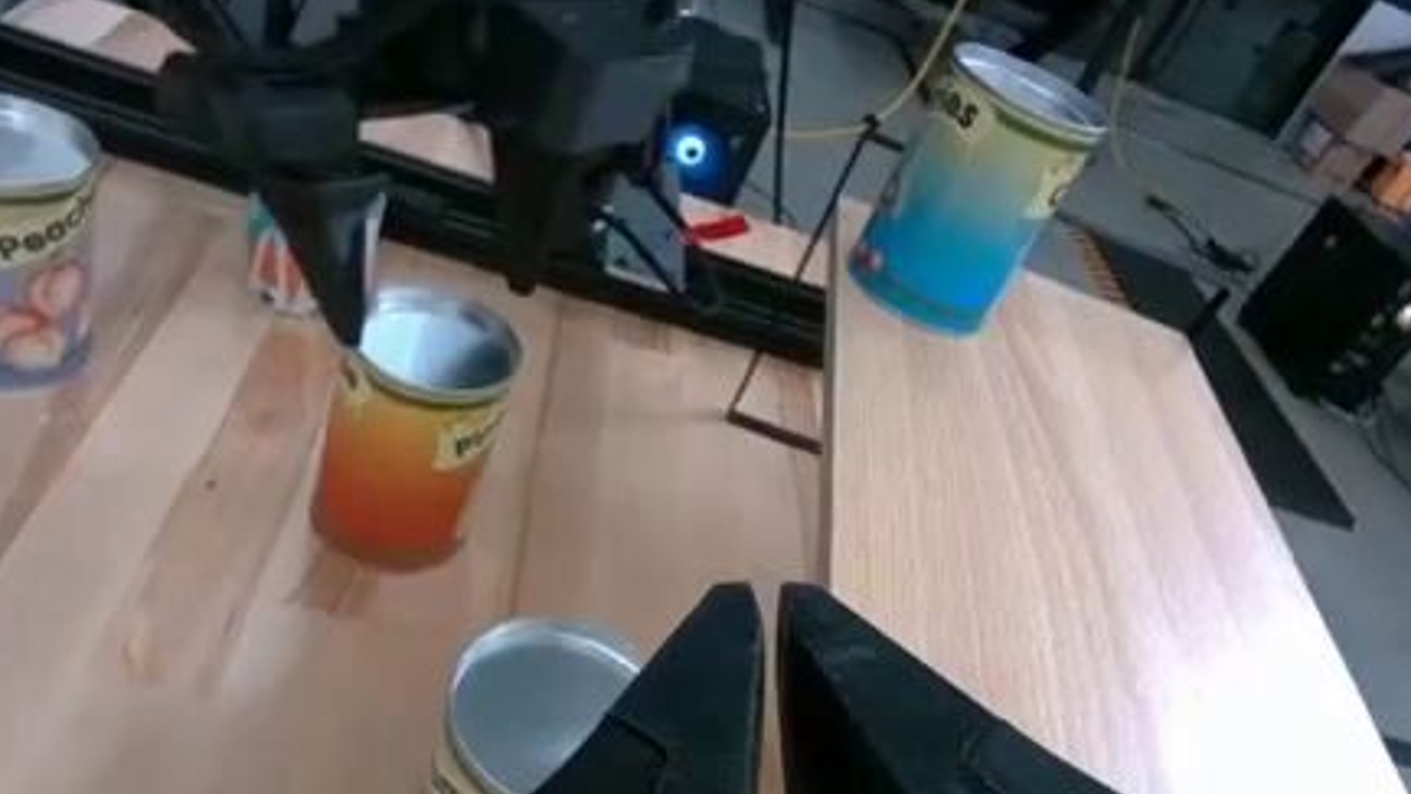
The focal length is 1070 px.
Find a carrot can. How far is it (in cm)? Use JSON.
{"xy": [426, 370], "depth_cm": 39.3}
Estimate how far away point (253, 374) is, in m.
0.498
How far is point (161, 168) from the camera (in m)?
0.597
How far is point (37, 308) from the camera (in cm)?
42.3
